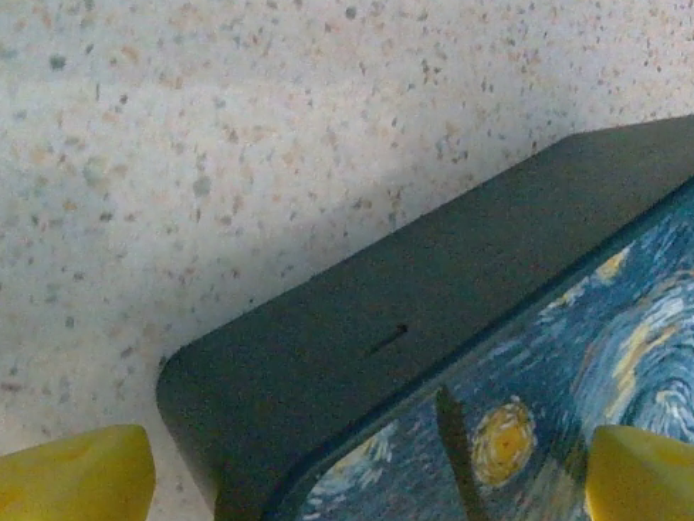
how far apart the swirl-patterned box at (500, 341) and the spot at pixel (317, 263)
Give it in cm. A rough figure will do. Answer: 8cm
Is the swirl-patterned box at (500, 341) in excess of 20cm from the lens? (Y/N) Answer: N
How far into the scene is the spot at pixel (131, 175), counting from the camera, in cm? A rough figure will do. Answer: 12cm
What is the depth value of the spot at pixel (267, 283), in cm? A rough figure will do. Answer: 14cm
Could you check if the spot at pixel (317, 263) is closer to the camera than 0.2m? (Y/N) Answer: Y
